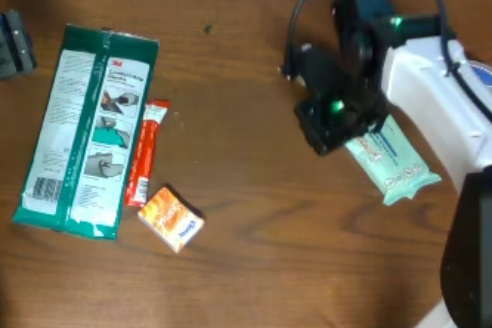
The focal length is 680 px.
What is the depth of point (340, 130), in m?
0.785
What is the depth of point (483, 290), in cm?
46.4
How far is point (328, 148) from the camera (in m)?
0.773
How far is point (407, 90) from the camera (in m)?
0.595
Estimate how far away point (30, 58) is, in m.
0.713
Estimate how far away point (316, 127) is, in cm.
78.0
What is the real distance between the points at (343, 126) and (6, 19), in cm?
39.6
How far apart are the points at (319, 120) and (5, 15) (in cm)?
37.5
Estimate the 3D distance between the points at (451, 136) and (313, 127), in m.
0.254
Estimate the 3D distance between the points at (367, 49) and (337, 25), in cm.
11.7
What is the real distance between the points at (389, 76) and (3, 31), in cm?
37.9
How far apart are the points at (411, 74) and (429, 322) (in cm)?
22.6
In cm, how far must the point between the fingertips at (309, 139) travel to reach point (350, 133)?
10.3
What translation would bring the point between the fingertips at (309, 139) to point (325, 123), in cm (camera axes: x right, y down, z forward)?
-0.5, -2.2, -10.1
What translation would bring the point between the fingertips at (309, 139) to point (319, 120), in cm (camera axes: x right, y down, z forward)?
-1.2, -2.6, -10.1
